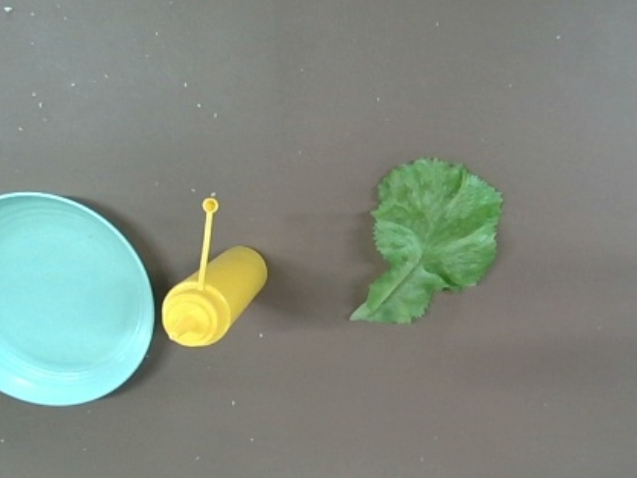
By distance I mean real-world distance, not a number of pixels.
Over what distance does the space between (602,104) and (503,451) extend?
340 mm

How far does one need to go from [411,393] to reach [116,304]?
0.289 metres

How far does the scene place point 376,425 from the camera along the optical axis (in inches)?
22.33

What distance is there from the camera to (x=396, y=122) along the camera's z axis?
0.520 meters

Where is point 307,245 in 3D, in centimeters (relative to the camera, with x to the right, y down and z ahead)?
(-0.9, 0.6, 54.6)

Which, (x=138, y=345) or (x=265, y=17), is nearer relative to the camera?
(x=265, y=17)

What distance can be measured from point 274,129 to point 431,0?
6.73 inches

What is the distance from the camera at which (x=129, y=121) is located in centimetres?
54.5

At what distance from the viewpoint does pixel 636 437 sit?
1.774ft

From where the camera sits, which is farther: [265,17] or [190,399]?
[190,399]

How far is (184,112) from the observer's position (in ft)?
1.768

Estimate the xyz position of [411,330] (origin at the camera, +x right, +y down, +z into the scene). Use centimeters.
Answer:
(8.8, 8.7, 54.8)

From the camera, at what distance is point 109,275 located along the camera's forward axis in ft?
1.845

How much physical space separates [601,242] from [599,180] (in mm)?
56

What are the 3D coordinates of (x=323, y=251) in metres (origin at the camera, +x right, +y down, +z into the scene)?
(0.005, 0.012, 0.545)

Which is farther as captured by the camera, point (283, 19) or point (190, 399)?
point (190, 399)

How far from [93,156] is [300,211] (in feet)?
0.616

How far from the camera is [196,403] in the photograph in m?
0.583

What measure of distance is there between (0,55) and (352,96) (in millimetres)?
302

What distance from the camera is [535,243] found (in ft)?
1.715

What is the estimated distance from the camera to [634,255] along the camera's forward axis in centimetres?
51.4
